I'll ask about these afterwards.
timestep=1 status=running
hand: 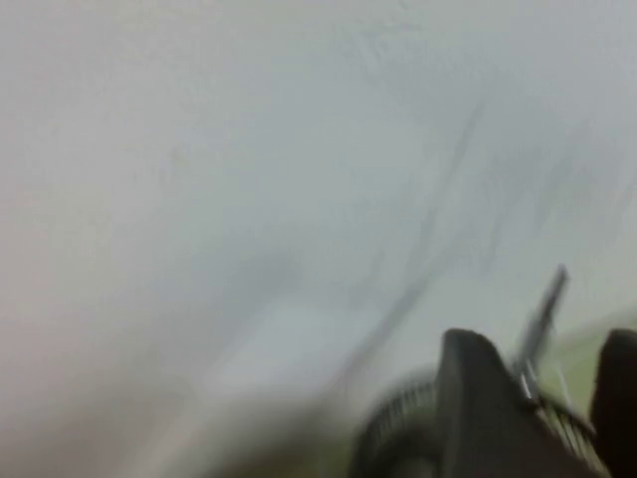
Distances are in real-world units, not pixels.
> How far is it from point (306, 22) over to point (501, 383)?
About 97 mm, straight-line.
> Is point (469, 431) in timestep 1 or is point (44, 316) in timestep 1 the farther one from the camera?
I think point (44, 316) in timestep 1.
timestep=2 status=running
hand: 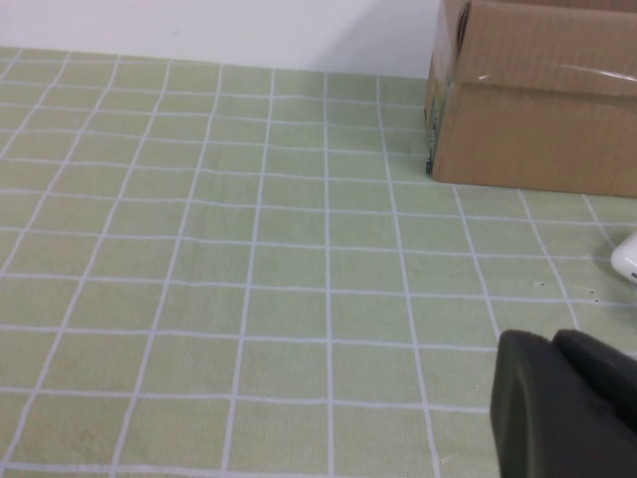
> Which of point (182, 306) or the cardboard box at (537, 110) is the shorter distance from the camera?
Point (182, 306), it seems.
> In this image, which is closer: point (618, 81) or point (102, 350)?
Point (102, 350), by the look of it.
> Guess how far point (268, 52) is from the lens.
Estimated at 587 mm.
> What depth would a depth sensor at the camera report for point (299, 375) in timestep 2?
Roughly 326 mm.
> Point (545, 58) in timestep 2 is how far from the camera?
The camera is 390 mm from point (545, 58) in timestep 2.
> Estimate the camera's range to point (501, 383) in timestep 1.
Around 88 mm.
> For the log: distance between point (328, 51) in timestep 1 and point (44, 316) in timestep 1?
My estimate is 95 mm.
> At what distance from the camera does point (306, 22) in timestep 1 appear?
Estimated at 143 mm.
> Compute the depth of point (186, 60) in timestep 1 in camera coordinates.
It's roughly 134 mm from the lens.
